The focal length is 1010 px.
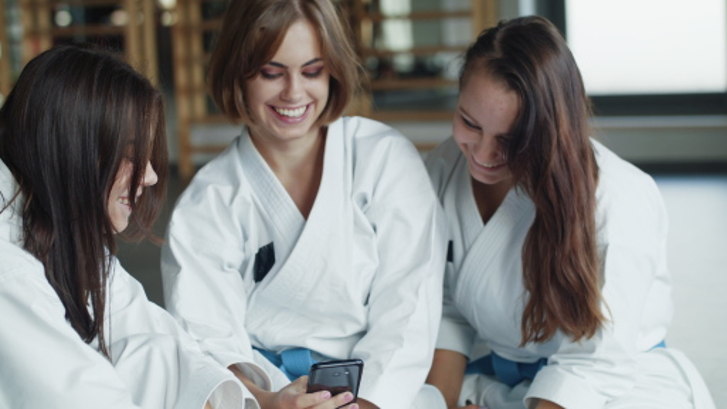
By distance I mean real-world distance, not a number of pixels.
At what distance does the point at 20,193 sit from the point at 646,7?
5.70 metres

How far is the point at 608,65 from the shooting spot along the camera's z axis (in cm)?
666

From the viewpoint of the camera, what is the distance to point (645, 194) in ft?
6.87

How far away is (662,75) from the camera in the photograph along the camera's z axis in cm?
658

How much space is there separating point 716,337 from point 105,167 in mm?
2186

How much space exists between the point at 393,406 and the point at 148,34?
199 inches

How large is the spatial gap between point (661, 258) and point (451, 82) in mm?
3996

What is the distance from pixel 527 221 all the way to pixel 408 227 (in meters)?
0.25

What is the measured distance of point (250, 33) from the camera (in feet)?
6.68

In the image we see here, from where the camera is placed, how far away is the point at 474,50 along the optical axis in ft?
6.80

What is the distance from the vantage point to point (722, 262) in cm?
396

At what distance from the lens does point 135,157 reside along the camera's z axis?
1.60 meters

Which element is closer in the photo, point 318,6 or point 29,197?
point 29,197

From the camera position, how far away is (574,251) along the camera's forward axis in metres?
1.94

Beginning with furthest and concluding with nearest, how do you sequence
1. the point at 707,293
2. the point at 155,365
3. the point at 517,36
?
the point at 707,293 > the point at 517,36 > the point at 155,365

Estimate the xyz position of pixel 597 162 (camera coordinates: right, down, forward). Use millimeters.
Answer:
(477, -87, 2057)

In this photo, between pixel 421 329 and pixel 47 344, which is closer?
pixel 47 344

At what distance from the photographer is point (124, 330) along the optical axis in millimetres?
1769

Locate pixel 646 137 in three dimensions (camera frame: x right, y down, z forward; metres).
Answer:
(1.67, -0.39, 5.95)

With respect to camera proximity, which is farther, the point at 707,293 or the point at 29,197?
the point at 707,293

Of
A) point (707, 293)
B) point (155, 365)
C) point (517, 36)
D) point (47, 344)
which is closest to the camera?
point (47, 344)

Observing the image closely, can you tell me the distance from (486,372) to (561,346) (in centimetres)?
38

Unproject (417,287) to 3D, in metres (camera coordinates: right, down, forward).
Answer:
(0.11, 0.17, 2.08)
